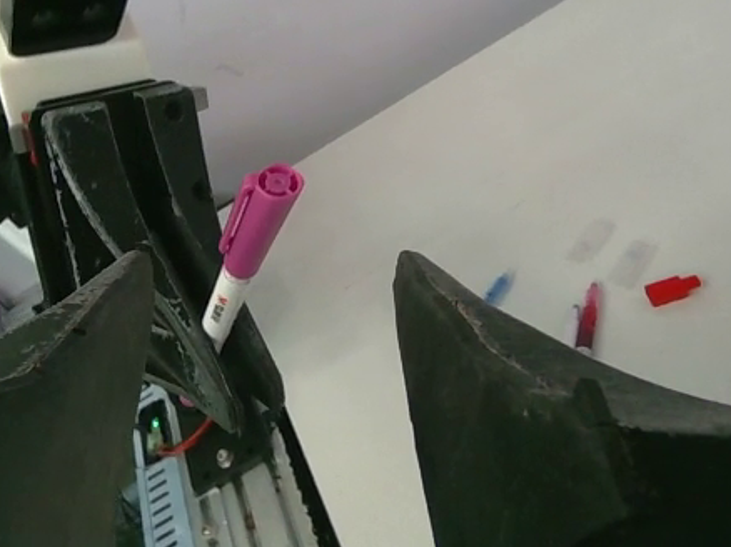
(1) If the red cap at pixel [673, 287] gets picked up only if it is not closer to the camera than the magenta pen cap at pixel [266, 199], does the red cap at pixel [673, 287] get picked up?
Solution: Yes
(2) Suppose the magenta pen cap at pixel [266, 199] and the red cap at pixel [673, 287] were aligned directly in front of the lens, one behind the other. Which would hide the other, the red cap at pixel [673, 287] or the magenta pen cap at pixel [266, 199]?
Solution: The magenta pen cap
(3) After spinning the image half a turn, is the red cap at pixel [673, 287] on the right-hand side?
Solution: No
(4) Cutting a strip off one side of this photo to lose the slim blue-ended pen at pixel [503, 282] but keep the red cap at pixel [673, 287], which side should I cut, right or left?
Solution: Left
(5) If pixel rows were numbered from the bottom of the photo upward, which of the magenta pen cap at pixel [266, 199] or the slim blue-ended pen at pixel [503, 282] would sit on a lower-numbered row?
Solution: The slim blue-ended pen
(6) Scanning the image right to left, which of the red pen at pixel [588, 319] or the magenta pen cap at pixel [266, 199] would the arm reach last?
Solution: The magenta pen cap
